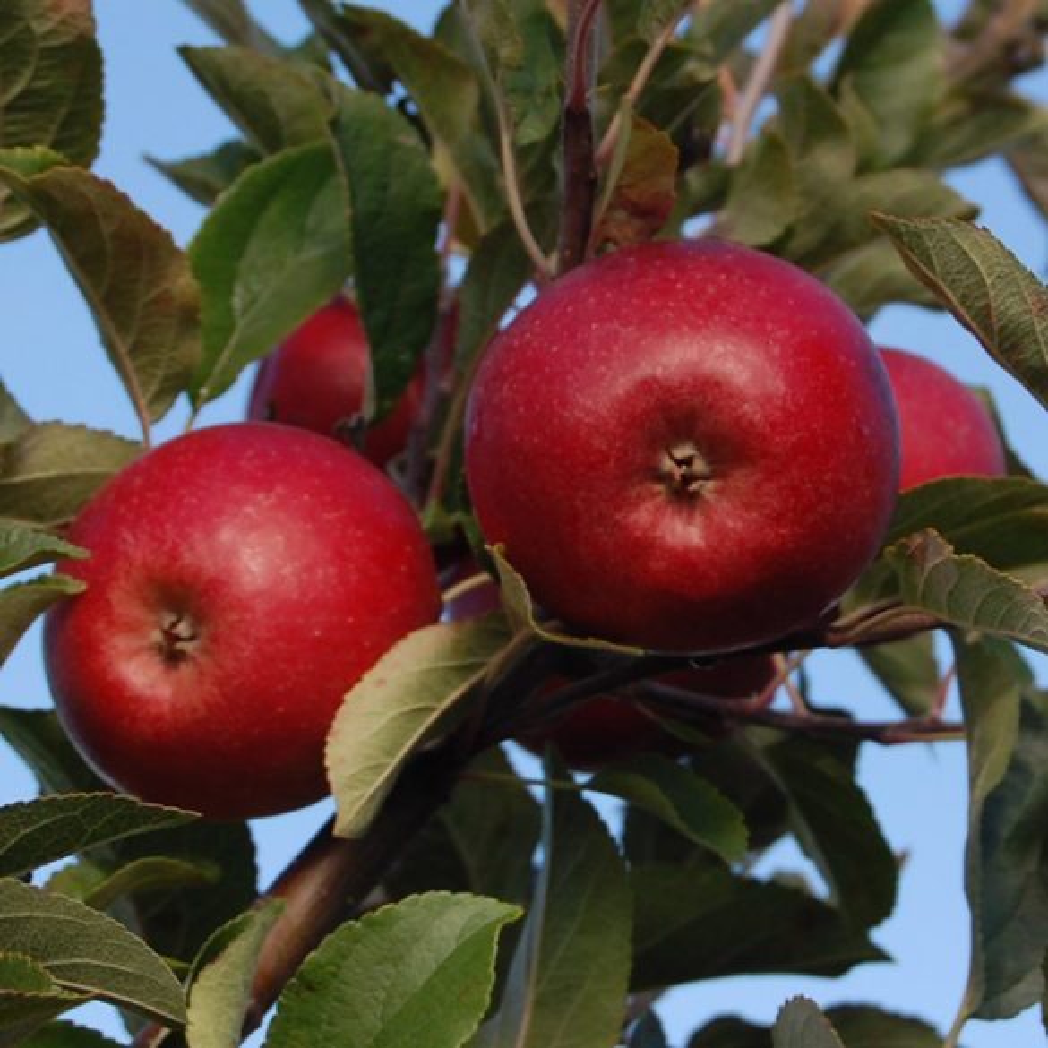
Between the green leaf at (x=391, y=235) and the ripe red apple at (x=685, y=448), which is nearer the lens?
The ripe red apple.
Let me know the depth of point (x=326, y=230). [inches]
22.4 inches.
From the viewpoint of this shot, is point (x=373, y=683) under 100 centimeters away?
Yes.
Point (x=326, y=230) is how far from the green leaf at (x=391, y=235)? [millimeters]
27 millimeters.
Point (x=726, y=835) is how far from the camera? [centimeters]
50.1 centimeters.
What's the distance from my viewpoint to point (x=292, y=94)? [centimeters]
58.5 centimeters.
